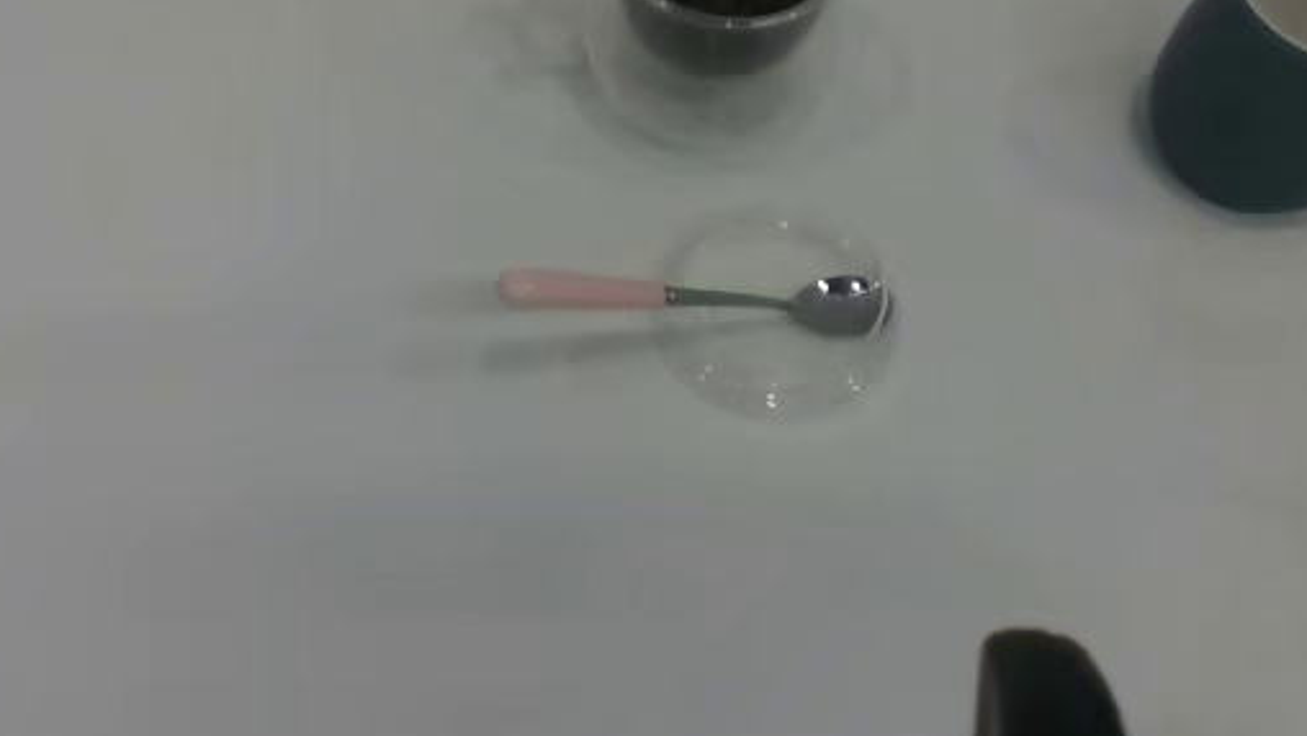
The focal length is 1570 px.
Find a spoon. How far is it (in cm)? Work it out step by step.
Position in the image: (834, 304)
Edge pixels: (502, 300), (891, 307)
Size in the image = sqrt((891 - 502)^2 + (307 - 300)^2) = 389 px
Real size ≈ 14.1 cm
Distance from the camera = focal length * real size / size in the image = 1570 * 14.1 / 389 = 56.9 cm
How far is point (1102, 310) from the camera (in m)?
0.594
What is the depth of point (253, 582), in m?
0.499
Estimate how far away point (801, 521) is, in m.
0.533
